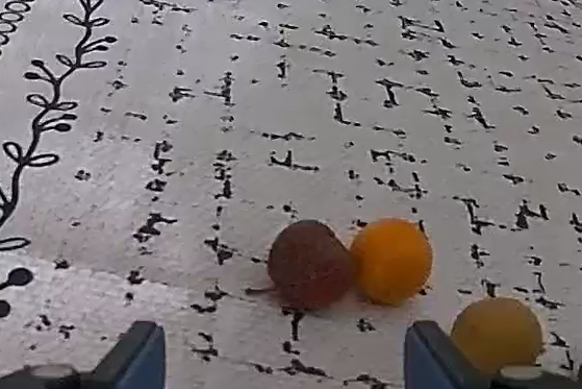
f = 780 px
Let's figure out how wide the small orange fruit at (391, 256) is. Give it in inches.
For the small orange fruit at (391, 256), the width is 0.9 inches.
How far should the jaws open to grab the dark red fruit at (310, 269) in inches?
The real-world width of the dark red fruit at (310, 269) is close to 0.9 inches.
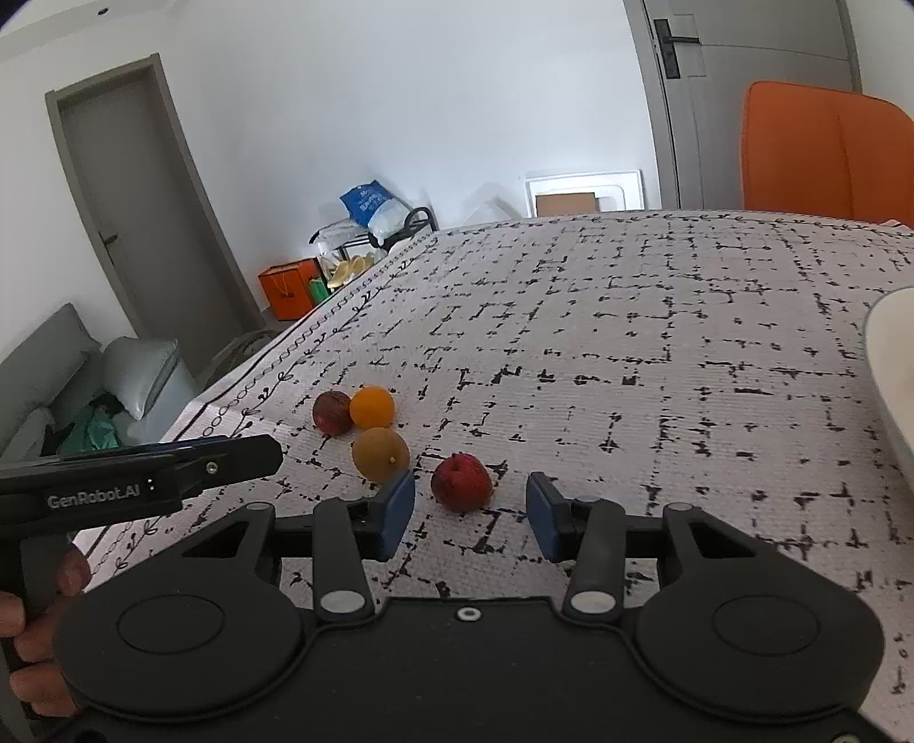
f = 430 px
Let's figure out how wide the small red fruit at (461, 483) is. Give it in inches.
For the small red fruit at (461, 483), the width is 0.9 inches.
